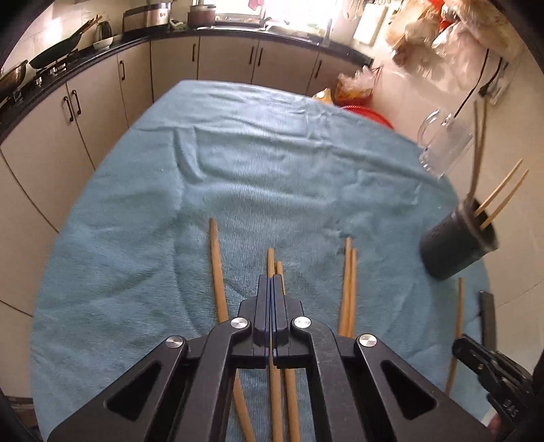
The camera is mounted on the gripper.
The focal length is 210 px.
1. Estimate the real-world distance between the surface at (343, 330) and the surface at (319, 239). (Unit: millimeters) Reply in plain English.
The actual distance between the surface at (343, 330) and the surface at (319, 239) is close to 92 mm.
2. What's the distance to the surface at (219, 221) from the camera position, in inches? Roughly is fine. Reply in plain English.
The distance between the lens and the surface at (219, 221) is 8 in.
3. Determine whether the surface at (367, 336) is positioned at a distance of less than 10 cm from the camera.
Yes
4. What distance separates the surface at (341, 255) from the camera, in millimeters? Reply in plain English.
Measured from the camera, the surface at (341, 255) is 200 mm away.
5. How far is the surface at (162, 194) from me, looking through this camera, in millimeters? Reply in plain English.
Seen from the camera, the surface at (162, 194) lies at a depth of 193 mm.
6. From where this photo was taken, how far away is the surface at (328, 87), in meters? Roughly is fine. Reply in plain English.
From where the picture was taken, the surface at (328, 87) is about 1.10 m away.
